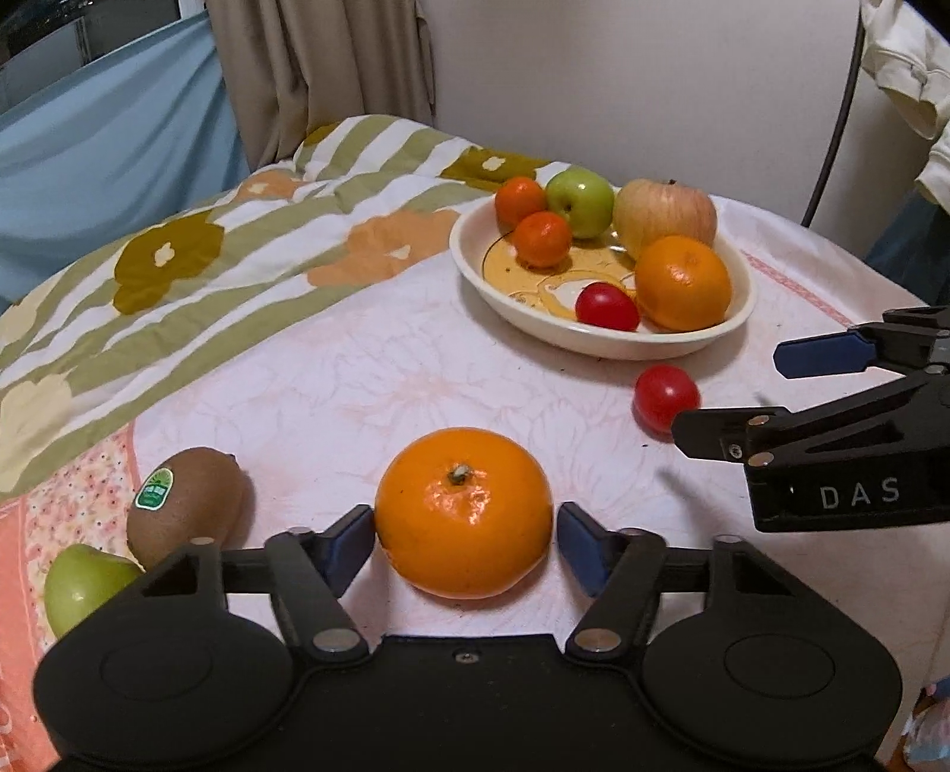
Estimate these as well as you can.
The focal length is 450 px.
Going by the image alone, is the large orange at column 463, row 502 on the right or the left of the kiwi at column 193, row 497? right
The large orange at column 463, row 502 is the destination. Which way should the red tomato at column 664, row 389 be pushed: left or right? left
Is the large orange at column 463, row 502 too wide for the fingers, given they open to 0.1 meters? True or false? false
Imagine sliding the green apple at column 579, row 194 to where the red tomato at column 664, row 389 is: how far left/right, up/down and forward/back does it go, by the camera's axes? right by 0.012 meters, down by 0.140 meters, back by 0.088 meters
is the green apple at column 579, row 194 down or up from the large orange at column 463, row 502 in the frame up
